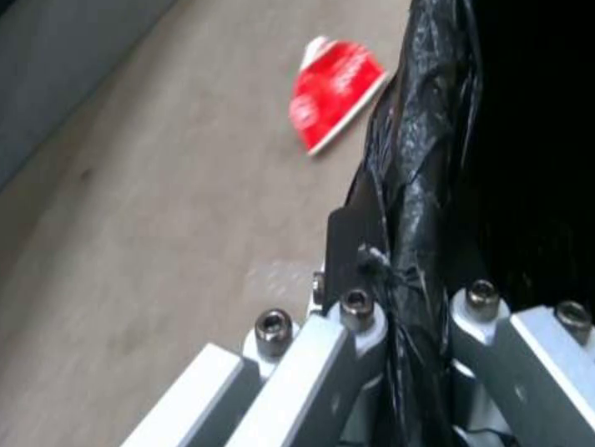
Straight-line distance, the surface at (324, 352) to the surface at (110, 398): 51 centimeters.
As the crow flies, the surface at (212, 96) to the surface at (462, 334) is 69 centimeters.
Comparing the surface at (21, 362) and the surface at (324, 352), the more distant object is the surface at (21, 362).
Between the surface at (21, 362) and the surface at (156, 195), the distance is 24 centimeters.
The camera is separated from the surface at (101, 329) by 57 centimeters.
